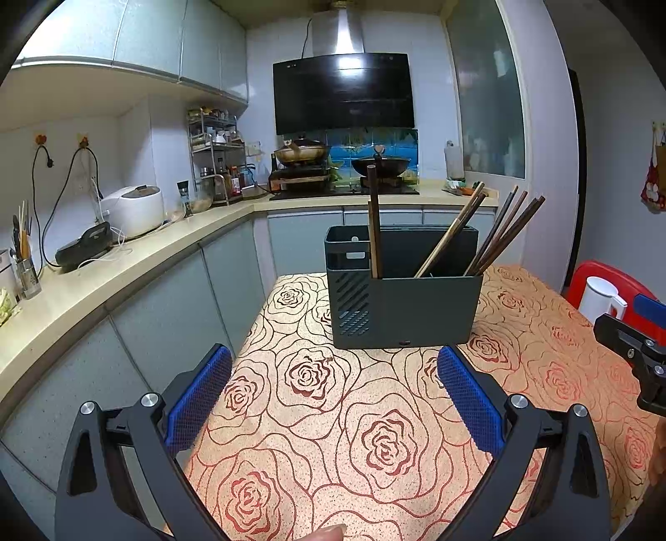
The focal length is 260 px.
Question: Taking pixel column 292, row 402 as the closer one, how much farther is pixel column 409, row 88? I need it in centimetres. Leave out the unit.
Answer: 90.6

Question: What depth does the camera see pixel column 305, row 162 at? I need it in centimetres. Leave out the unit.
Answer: 125.4

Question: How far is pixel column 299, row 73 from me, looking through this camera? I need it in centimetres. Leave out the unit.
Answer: 120.4

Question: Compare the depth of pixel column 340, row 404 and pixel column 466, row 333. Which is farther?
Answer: pixel column 466, row 333

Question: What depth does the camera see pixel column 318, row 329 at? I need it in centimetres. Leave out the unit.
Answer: 41.5

